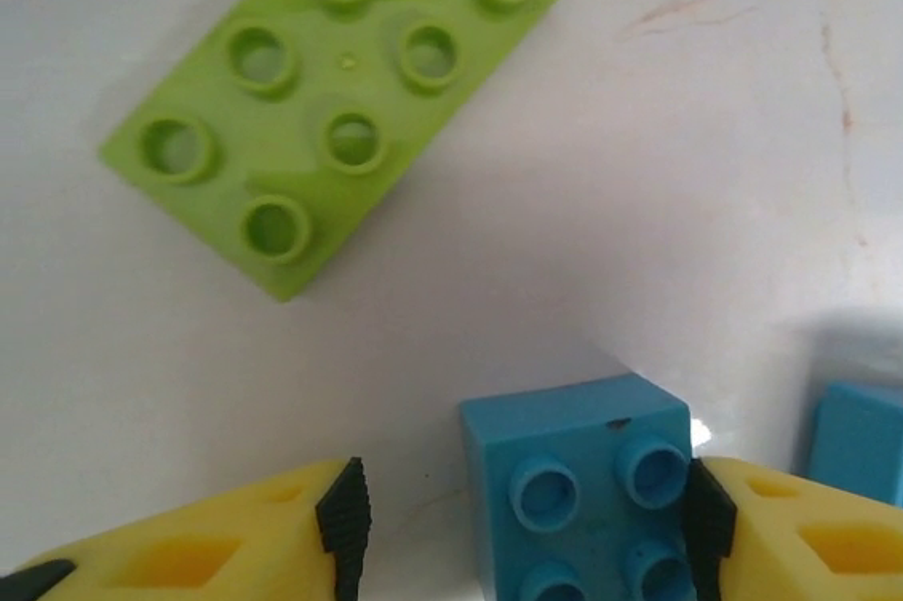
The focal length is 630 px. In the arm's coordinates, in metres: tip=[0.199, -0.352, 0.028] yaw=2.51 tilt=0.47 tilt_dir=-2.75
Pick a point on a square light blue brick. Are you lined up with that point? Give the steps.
Square light blue brick: at (577, 465)
Where the gripper would land: (522, 490)
Error right in the image ≈ 0.006 m
Error up in the image ≈ 0.006 m
Image right, in the arm's axes = (cos(yaw), sin(yaw)) = (cos(2.51), sin(2.51)) = (-0.807, 0.590)
Image up, in the arm's axes = (-sin(yaw), cos(yaw)) = (-0.590, -0.807)
Move = error right × image right + error up × image up = 0.006 × (-0.807, 0.590) + 0.006 × (-0.590, -0.807) = (-0.008, -0.001) m
Goal = tip + move = (0.199, -0.352) + (-0.008, -0.001) = (0.191, -0.353) m
Distance to move = √((-0.008)² + (-0.001)²) = 0.008 m
Lined up (within 0.02 m)? 0.008 < 0.02, so yes
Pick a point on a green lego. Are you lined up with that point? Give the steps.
Green lego: at (275, 136)
Where the gripper would land: (522, 490)
Error right in the image ≈ -0.033 m
Error up in the image ≈ 0.052 m
Image right, in the arm's axes = (cos(yaw), sin(yaw)) = (cos(2.51), sin(2.51)) = (-0.807, 0.590)
Image up, in the arm's axes = (-sin(yaw), cos(yaw)) = (-0.590, -0.807)
Move = error right × image right + error up × image up = -0.033 × (-0.807, 0.590) + 0.052 × (-0.590, -0.807) = (-0.004, -0.061) m
Goal = tip + move = (0.199, -0.352) + (-0.004, -0.061) = (0.195, -0.413) m
Distance to move = √((-0.004)² + (-0.061)²) = 0.061 m
Lined up (within 0.02 m)? 0.061 ≥ 0.02, so no
